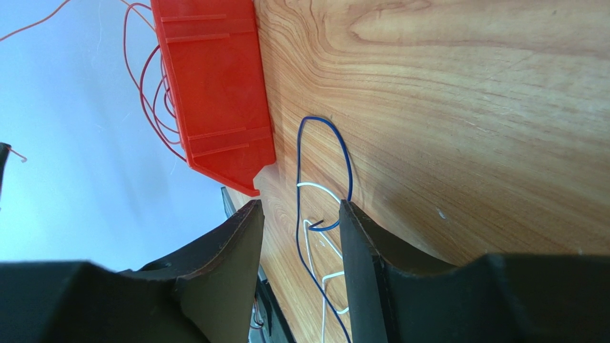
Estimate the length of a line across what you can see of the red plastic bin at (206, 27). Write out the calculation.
Real size ≈ 7.8 cm
Edge pixels: (173, 102), (264, 89)
Apparent size = √((264 - 173)² + (102 - 89)²) = 92 px
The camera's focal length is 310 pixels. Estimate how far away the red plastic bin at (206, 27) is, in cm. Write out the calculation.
Distance = focal length × real size / apparent size = 310 × 7.8 / 92 = 26.3 cm
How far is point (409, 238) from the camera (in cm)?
13.1
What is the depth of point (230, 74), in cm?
26.0
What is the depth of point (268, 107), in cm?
28.1
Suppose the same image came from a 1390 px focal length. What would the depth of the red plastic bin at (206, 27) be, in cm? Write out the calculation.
Distance = focal length × real size / apparent size = 1390 × 7.8 / 92 = 117.8 cm
